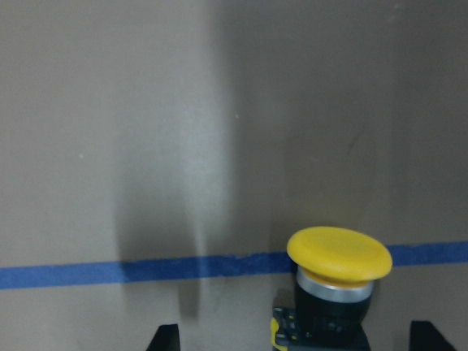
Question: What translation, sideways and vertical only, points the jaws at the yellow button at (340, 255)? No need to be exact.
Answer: right by 2 cm and up by 4 cm

